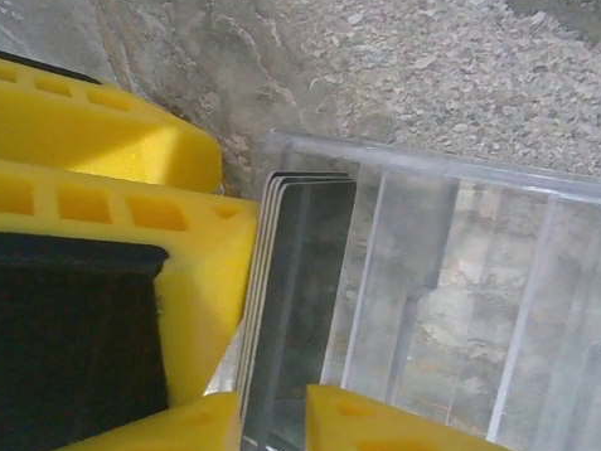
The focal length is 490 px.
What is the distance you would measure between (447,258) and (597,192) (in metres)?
0.042

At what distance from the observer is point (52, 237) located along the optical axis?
61 mm

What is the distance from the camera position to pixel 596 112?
5.22 inches

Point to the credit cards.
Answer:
[297,287]

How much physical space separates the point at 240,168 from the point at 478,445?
0.104 m

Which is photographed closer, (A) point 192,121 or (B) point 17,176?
(B) point 17,176

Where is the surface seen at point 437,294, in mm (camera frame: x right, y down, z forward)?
(40, 20, 146)

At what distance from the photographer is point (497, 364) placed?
0.146 meters

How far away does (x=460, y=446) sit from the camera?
68mm

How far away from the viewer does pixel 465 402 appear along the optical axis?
0.149 m

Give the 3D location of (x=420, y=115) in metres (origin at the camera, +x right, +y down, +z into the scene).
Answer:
(0.033, -0.031, 0.140)

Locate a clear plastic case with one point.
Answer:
[493, 287]

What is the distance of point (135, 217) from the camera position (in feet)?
0.259

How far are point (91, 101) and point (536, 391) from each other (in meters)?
0.143

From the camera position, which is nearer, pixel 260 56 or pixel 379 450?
pixel 379 450

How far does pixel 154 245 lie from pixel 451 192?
0.316ft

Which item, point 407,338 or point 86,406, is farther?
point 407,338

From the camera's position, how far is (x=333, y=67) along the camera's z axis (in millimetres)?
142

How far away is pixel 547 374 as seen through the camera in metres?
0.143
